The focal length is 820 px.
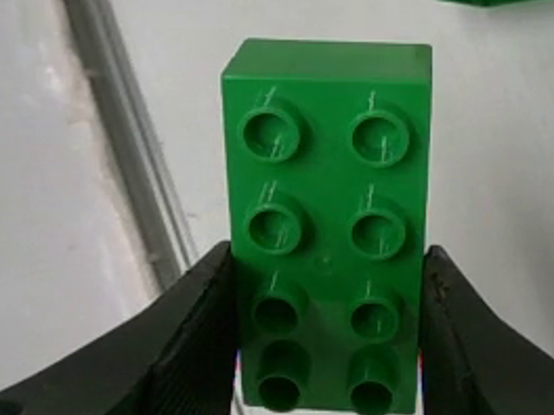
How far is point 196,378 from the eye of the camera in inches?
4.26

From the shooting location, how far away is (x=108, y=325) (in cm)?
40.7

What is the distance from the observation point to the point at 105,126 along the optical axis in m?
0.397

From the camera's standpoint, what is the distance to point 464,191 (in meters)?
0.271

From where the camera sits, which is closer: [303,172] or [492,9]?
[303,172]

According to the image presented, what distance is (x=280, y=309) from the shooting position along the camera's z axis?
0.138 m

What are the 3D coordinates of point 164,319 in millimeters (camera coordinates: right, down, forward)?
(-14, 14, 108)

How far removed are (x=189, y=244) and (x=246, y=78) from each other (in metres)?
0.251

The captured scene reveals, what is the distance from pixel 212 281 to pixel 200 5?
241 millimetres

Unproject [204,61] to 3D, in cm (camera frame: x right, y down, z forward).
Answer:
(-3.0, -6.1, 34.7)

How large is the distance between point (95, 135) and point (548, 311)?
0.757 ft

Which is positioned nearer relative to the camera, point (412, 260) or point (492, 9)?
point (412, 260)

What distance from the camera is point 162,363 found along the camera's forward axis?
94mm

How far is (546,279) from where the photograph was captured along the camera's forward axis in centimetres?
25.5

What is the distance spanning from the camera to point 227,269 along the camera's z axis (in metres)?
0.133

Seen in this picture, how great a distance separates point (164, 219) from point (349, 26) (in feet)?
0.431

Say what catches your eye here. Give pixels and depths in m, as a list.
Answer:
- green brick (328, 151): 0.124 m

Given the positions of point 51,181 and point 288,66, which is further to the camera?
point 51,181
